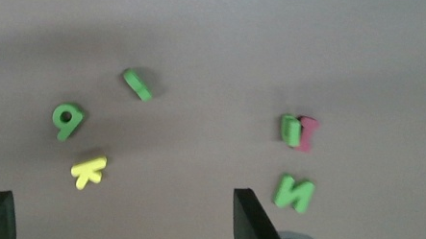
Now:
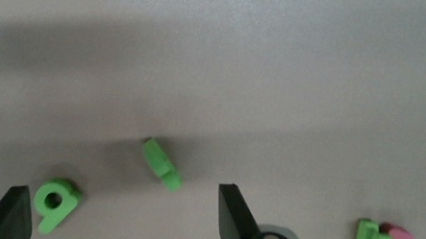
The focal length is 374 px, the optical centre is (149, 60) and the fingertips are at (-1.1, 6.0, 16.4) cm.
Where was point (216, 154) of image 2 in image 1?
[175, 76]
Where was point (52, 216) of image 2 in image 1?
[66, 128]
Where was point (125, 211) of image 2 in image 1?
[116, 122]
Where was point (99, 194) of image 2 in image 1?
[97, 112]
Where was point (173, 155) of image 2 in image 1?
[145, 79]
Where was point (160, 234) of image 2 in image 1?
[142, 137]
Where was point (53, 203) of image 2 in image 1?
[66, 119]
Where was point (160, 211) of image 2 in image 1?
[140, 120]
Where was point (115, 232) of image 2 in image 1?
[111, 138]
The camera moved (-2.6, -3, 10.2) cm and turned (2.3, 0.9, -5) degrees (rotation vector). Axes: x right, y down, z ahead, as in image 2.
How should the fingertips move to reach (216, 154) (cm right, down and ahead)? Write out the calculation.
Same point in image 1: (175, 76)
Lens distortion: small
Without the rotation = (175, 76) rotated by (-2.3, -0.9, 5) degrees = (167, 93)
Parallax in y = 93 - 154 = -61 px
Pixels from centre = 93 - 60 = 33 px
Depth = (focal length * move down - pixels from centre * move ahead) / parallax = (374 * (-3) - 33 * 10.2) / (-61) = (-1122 - 336.6) / (-61) = -1458.6 / (-61) = 23.9 cm
Right of the camera = (x - centre x) * depth / focal length = (216 - 149) * 23.9 / 374 = 4.3 cm
Down from the camera = (y - centre y) * depth / focal length = (154 - 60) * 23.9 / 374 = 6.0 cm
Offset = (right, down, depth) - fingertips = (4.3, 6.0, 23.9) - (-1.1, 6.0, 16.4) = (5.4, 0.0, 7.5) cm
Between the fingers? no
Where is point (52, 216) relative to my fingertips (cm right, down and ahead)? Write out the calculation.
Same point in image 1: (66, 128)
Lens distortion: small
Without the rotation = (66, 128) rotated by (-2.3, -0.9, 5) degrees = (53, 136)
Parallax in y = 136 - 216 = -80 px
Pixels from centre = 136 - 60 = 76 px
Depth = (focal length * move down - pixels from centre * move ahead) / parallax = (374 * (-3) - 76 * 10.2) / (-80) = (-1122 - 775.2) / (-80) = -1897.2 / (-80) = 23.7 cm
Right of the camera ~ -6.2 cm
Down from the camera ~ 10.1 cm
Offset = (right, down, depth) - fingertips = (-6.2, 10.1, 23.7) - (-1.1, 6.0, 16.4) = (-5.1, 4.1, 7.3) cm
Between the fingers? no
